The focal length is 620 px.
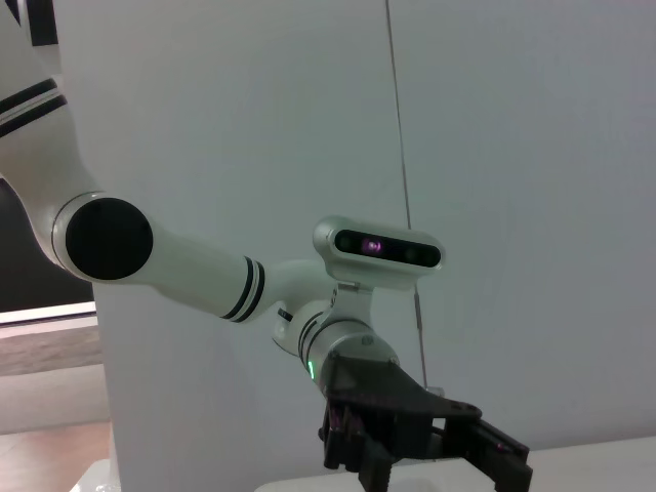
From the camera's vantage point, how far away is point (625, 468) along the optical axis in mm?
697

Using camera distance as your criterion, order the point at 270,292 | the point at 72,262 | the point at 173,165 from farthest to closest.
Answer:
the point at 173,165 → the point at 270,292 → the point at 72,262

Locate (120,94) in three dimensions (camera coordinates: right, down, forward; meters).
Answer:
(-0.248, -0.177, 0.723)

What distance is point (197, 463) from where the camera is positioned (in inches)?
30.40

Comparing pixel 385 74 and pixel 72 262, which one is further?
pixel 385 74

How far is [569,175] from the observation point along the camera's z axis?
768mm

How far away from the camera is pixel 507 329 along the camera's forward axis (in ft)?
2.558

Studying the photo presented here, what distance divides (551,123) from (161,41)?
475 millimetres

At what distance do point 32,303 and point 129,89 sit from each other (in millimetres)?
4608

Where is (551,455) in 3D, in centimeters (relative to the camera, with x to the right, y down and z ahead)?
(26.1, 25.0, 75.2)

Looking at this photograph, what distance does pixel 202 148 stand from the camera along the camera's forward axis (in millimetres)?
736

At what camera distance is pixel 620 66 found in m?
0.761

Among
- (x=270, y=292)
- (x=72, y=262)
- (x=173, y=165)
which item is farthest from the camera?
(x=173, y=165)

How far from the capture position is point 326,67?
74.4 cm

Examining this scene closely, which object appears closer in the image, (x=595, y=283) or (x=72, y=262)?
(x=72, y=262)

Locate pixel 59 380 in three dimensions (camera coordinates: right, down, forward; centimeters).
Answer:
(-192.9, 93.6, 439.6)

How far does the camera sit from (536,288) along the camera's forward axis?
0.777 metres

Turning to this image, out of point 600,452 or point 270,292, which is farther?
point 600,452

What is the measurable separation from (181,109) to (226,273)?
315 millimetres

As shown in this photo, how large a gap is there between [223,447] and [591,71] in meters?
0.644

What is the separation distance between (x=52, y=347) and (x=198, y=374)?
4.580 metres

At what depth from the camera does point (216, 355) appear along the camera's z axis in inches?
29.97

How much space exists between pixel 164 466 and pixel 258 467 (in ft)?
0.378
